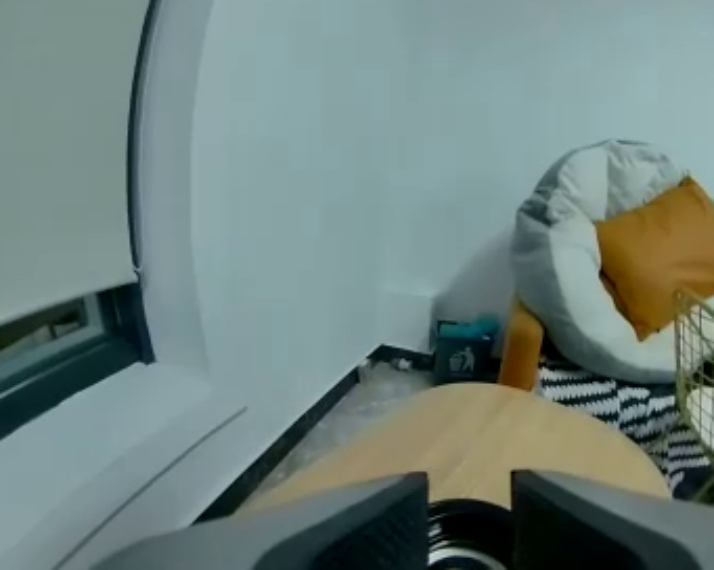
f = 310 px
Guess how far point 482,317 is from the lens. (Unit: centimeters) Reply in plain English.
Maybe 135.4 centimeters.

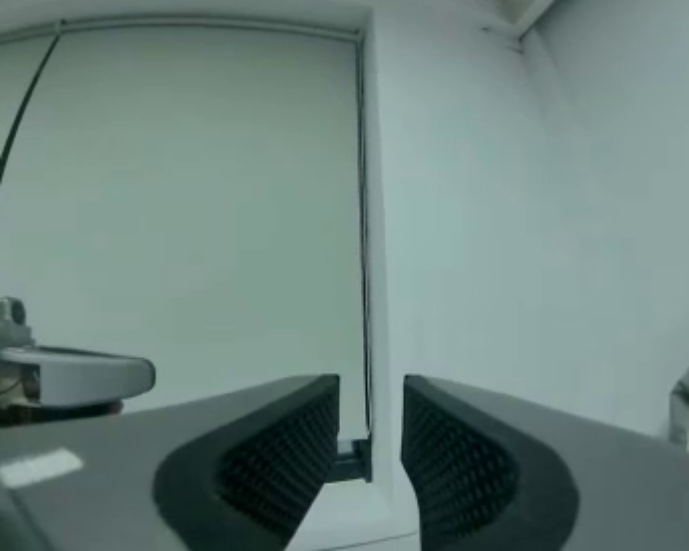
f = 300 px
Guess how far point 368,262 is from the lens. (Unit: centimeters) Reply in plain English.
Maybe 117.4 centimeters.

